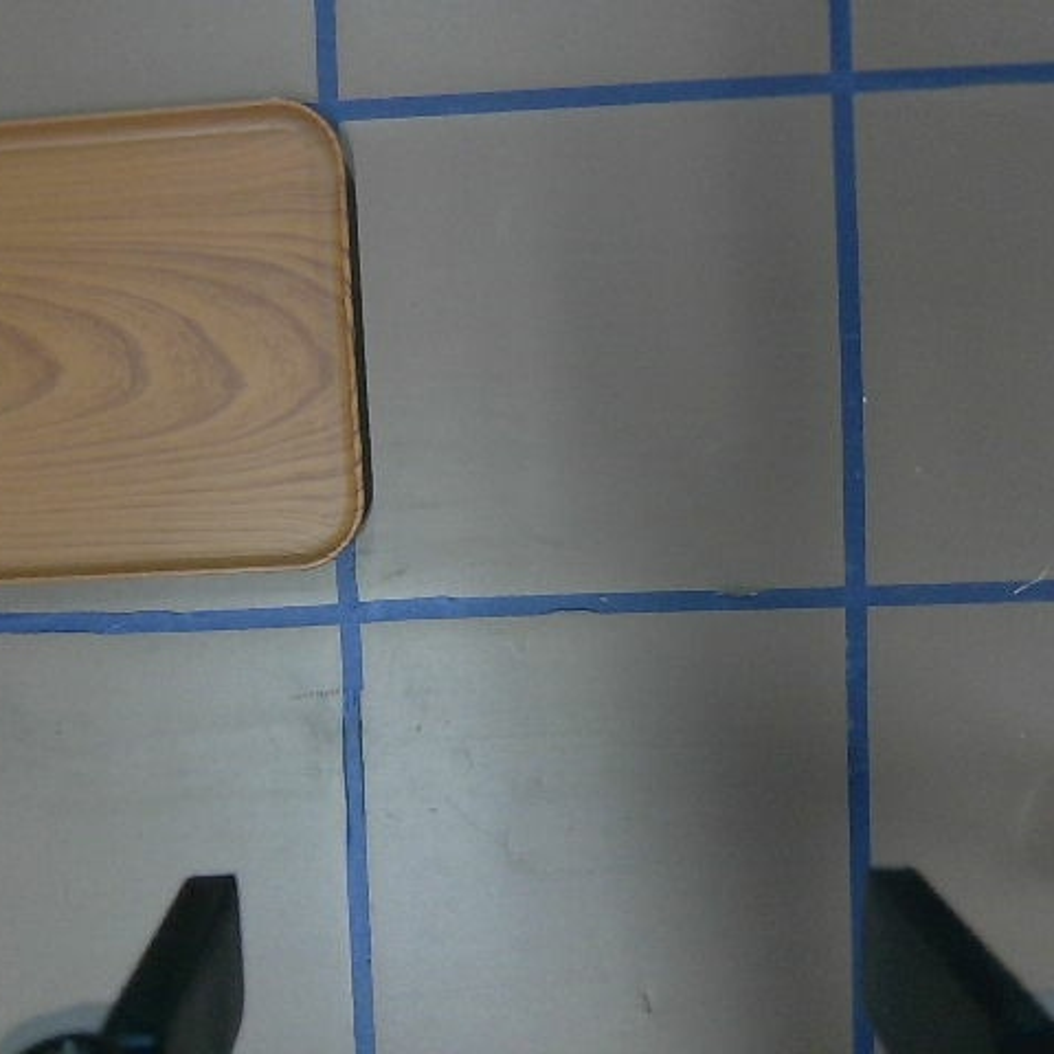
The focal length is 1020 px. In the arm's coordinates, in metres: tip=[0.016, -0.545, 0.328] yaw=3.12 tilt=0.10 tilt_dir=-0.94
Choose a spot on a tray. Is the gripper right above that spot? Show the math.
Tray: at (55, 345)
Spot straight below the gripper: (534, 633)
Gap right in the picture ~ -0.231 m
Gap up in the picture ~ 0.141 m
Picture right, in the arm's axes = (cos(yaw), sin(yaw)) = (cos(3.12), sin(3.12)) = (-1.000, 0.022)
Picture up, in the arm's axes = (-sin(yaw), cos(yaw)) = (-0.022, -1.000)
Move = gap right * picture right + gap up * picture up = -0.231 * (-1.000, 0.022) + 0.141 * (-0.022, -1.000) = (0.228, -0.146) m
New position = tip + move = (0.016, -0.545) + (0.228, -0.146) = (0.244, -0.691) m
Distance to move = sqrt(0.228**2 + (-0.146)**2) = 0.271 m
Lined up (within 0.02 m)? 0.271 >= 0.02, so no
